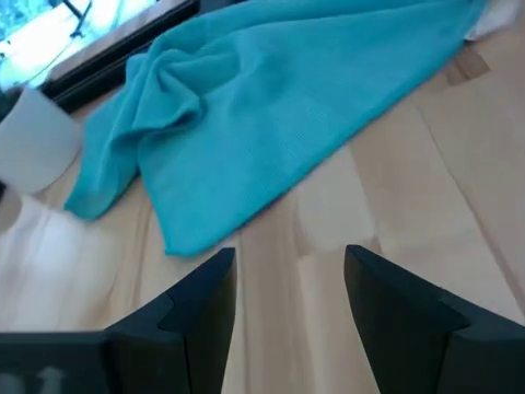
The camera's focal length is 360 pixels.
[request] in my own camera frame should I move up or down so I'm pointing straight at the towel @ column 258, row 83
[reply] In the camera picture, the jaws need to travel toward the towel @ column 258, row 83 by going up.
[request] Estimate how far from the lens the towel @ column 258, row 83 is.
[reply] The distance between the lens and the towel @ column 258, row 83 is 27.4 cm.
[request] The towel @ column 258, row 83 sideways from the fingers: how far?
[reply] Lining my fingers up with the towel @ column 258, row 83 takes a sideways move of 0.9 cm to the left.
